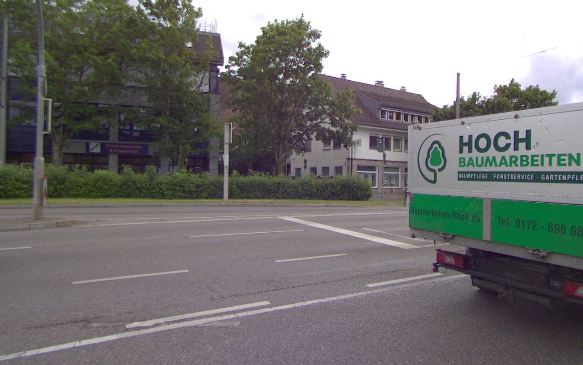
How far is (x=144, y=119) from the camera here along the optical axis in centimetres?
2674

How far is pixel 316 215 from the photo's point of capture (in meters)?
13.1

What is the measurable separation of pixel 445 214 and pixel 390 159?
2.66 ft

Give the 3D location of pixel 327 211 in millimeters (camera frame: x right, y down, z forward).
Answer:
(1343, 1044, 14423)

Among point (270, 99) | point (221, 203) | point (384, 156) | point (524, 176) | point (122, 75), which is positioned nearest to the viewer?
point (524, 176)

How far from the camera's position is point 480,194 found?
2.97 metres

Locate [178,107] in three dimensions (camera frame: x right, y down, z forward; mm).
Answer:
(-7835, -5030, 27096)

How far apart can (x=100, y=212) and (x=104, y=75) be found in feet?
47.5

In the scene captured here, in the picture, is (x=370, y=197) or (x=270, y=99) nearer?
(x=370, y=197)

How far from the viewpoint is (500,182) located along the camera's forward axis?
2.82 meters

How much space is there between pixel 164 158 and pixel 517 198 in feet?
103

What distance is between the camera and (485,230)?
2.94 metres

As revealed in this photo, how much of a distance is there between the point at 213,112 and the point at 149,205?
18.1m

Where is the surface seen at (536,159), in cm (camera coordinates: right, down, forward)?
(169, -15, 259)

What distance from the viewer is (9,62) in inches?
983

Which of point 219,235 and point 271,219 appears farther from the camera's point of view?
point 271,219

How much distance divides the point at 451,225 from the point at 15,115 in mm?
30183

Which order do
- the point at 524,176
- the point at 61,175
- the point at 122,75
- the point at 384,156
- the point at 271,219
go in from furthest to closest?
the point at 122,75
the point at 61,175
the point at 271,219
the point at 384,156
the point at 524,176

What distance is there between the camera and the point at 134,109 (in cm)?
3095

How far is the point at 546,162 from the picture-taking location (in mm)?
2575

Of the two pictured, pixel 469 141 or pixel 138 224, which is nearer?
pixel 469 141

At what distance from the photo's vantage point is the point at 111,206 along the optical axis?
15.3 m

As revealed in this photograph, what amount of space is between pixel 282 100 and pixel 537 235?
103ft
